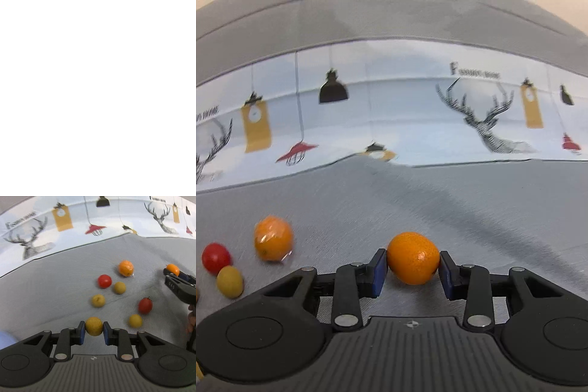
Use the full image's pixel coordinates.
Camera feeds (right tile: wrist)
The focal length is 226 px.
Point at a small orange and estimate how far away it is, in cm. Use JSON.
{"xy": [413, 258], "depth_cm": 12.2}
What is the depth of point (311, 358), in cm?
4.0
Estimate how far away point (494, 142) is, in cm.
41.7
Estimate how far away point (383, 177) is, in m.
0.27
